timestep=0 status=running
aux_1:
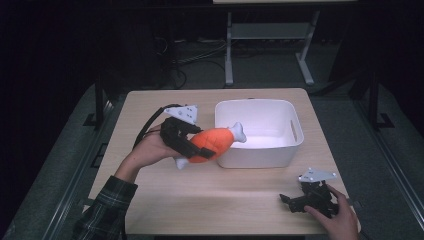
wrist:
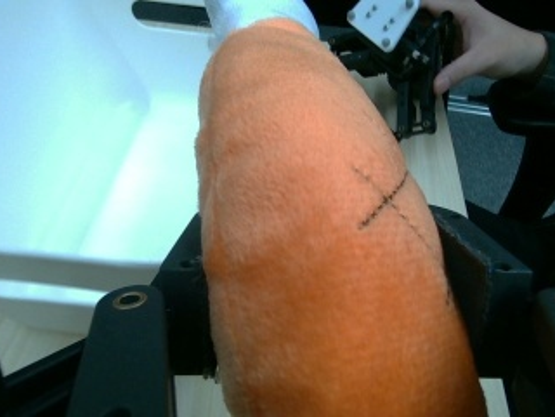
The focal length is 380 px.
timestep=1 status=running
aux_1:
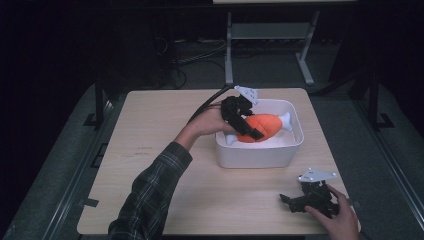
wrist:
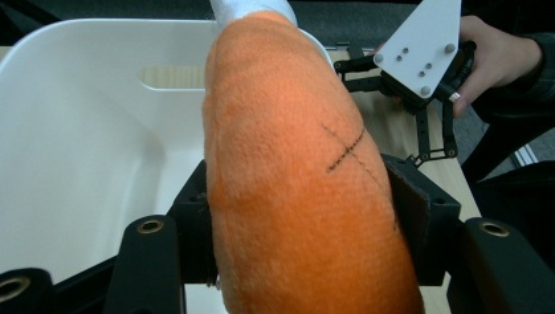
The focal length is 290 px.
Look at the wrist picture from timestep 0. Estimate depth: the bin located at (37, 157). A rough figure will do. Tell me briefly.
0.30 metres or so.
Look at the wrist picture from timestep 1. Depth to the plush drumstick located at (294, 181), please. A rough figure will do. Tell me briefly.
About 0.06 metres.
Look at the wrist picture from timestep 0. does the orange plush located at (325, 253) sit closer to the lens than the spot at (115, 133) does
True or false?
true
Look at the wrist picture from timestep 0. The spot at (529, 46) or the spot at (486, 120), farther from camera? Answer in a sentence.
The spot at (486, 120) is farther.
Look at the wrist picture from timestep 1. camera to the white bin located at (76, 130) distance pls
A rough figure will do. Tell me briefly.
Roughly 0.21 metres from the viewpoint.
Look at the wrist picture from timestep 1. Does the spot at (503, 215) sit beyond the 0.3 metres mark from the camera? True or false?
true
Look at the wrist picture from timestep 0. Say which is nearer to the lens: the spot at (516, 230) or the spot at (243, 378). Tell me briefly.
the spot at (243, 378)
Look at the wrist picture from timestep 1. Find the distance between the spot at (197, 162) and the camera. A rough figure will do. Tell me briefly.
Somewhere near 0.29 metres.
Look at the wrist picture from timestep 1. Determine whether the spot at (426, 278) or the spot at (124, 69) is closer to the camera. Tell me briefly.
The spot at (426, 278), by the look of it.
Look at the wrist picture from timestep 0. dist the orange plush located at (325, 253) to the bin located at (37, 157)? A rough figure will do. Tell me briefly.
Roughly 0.31 metres in a straight line.
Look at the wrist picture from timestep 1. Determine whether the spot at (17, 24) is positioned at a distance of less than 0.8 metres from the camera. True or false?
false
